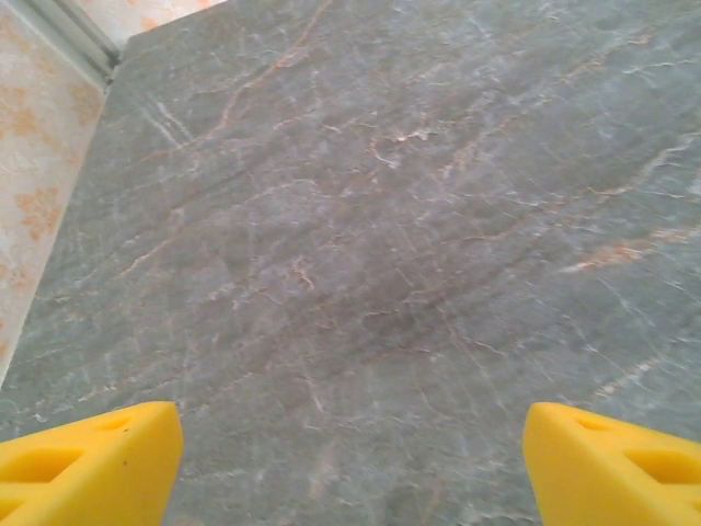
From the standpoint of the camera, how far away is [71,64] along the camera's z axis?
0.463 metres

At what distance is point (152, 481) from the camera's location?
83mm

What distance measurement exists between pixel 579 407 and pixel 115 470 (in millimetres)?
169

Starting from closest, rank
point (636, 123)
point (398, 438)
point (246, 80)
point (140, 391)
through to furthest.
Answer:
point (398, 438) → point (636, 123) → point (140, 391) → point (246, 80)

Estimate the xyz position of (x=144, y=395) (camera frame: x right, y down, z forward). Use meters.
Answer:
(-0.117, 0.076, 0.249)

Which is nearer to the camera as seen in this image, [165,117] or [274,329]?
[274,329]

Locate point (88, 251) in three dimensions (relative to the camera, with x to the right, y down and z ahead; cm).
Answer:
(-19.4, -0.9, 32.3)

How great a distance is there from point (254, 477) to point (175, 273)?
14.0cm

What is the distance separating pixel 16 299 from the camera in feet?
1.253

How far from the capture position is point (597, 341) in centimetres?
18.0

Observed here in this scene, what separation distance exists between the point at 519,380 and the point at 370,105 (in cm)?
19.3

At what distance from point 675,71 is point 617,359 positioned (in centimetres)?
15.6

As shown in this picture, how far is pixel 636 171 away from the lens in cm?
20.5

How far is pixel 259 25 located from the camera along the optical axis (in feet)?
1.223

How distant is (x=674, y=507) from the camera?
0.182 feet

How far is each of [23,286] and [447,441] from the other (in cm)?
39.8

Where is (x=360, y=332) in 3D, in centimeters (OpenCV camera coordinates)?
(0.8, 3.5, 21.9)

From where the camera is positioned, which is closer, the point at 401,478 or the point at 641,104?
the point at 401,478

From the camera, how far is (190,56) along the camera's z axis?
0.391m

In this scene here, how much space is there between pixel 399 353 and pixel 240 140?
20.0cm

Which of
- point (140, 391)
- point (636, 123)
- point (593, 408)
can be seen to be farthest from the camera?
point (140, 391)

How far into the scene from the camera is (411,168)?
0.251 metres

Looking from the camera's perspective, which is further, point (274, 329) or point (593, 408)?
point (274, 329)
